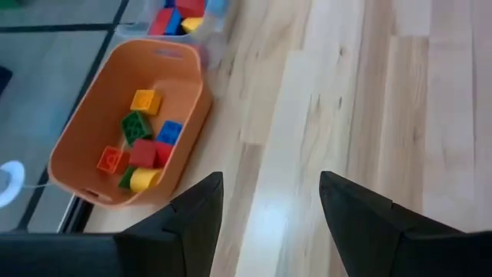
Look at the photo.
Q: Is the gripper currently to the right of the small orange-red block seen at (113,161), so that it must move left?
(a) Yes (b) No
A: a
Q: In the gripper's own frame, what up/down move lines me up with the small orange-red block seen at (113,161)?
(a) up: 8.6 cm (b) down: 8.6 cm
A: b
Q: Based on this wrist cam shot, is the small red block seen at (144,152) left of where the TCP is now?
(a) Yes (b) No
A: a
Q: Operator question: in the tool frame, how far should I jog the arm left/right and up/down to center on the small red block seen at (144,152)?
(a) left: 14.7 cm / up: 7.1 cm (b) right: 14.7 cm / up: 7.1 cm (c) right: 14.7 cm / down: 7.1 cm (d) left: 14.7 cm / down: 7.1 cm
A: d
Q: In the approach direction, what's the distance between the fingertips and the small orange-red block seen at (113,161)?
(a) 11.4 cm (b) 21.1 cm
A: b
